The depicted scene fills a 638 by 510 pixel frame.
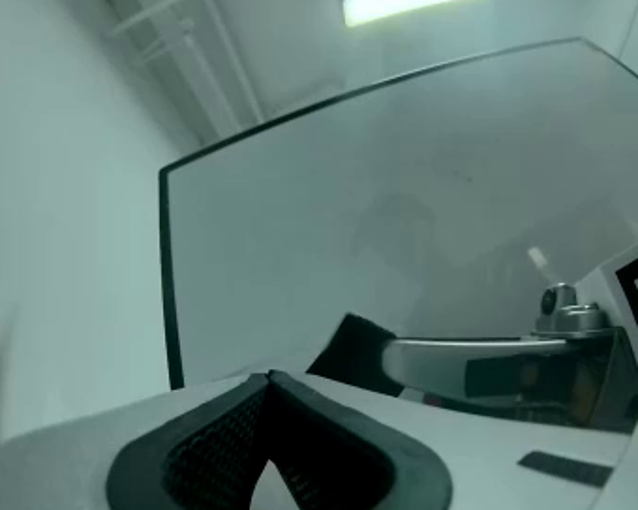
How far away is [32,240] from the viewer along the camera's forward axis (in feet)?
1.366

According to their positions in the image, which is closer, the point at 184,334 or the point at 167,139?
the point at 184,334

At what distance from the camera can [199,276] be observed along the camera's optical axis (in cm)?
36.1

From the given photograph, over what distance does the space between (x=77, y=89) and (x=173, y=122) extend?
1.107 meters

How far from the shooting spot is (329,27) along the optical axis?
2117mm

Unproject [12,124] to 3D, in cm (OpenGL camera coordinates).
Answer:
(-72.6, 31.4, -39.3)

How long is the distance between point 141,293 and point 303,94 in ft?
8.539

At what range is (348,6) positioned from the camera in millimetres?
1344

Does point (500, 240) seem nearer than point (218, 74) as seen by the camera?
Yes

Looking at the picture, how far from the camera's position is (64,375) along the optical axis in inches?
15.83

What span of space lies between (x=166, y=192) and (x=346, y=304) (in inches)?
14.39

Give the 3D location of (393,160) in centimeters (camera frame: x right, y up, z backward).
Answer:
(11.2, 13.7, -41.0)

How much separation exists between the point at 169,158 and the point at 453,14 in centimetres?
314.7

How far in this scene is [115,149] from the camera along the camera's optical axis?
87.6 cm

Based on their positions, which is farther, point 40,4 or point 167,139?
point 167,139

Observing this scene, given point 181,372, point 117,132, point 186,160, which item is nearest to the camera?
point 181,372

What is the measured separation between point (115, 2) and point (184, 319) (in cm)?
236.1

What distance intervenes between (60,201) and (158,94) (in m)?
1.587

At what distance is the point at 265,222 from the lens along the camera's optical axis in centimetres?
38.7

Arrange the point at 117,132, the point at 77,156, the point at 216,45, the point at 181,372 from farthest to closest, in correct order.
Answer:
the point at 216,45 > the point at 117,132 > the point at 77,156 > the point at 181,372

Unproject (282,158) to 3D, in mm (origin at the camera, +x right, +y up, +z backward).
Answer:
(-56, 157, -441)

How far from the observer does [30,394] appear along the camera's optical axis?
31.3 cm

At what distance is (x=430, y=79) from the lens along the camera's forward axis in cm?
48.9
